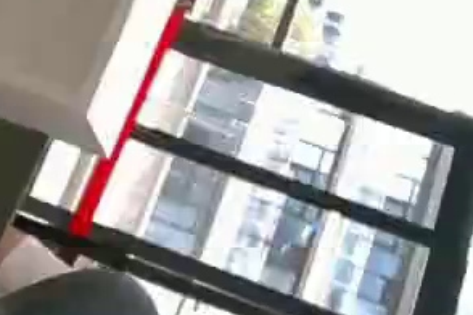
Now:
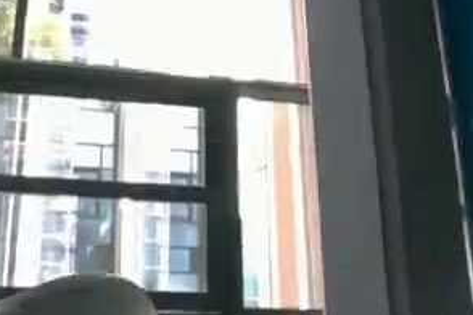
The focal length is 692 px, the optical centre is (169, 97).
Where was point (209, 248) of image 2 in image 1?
[421, 295]
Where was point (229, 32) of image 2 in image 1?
out of view
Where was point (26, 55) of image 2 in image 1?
[283, 46]
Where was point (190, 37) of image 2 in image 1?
[459, 70]
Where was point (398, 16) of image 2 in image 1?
out of view
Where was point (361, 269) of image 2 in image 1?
out of view
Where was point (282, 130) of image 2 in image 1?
out of view
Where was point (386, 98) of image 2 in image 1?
out of view
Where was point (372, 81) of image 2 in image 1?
out of view
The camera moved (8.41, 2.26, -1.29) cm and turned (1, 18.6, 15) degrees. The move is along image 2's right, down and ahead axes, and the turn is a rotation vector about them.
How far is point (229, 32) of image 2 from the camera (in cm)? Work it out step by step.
Same point in image 1: out of view, so can't triangulate
Estimated depth ~ 309.5 cm
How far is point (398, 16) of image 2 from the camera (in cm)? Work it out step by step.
Same point in image 1: out of view, so can't triangulate
Estimated depth ~ 290.1 cm
